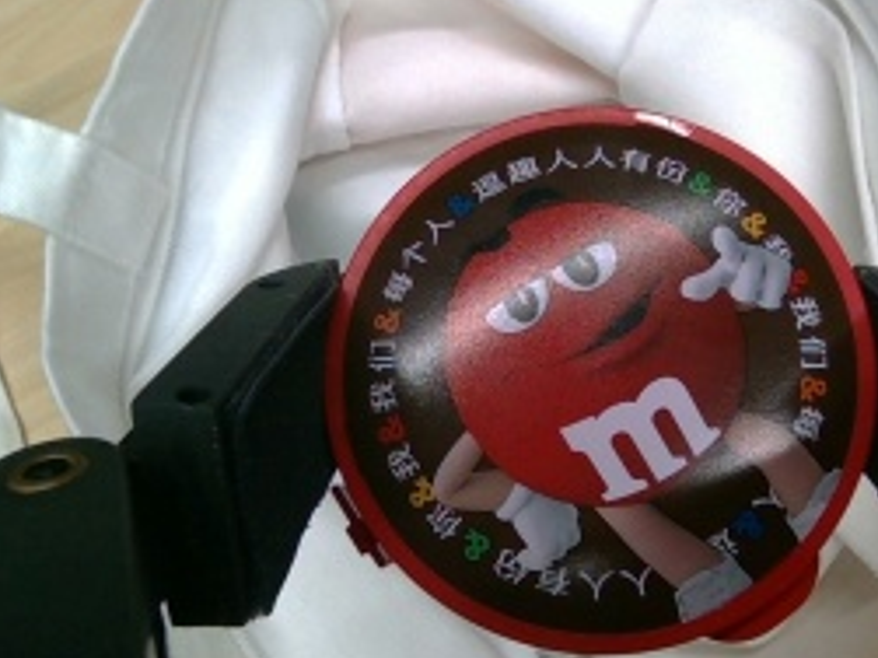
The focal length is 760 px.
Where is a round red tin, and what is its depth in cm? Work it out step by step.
Location: (596, 376)
Endpoints: (330, 381), (872, 381)
Size in the image = 872 - 330 = 542 px
True size: about 5.7 cm
Depth = focal length * true size / size in the image = 760 * 5.7 / 542 = 8.0 cm
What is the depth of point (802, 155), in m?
0.220
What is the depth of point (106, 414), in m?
0.182
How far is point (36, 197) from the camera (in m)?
0.170
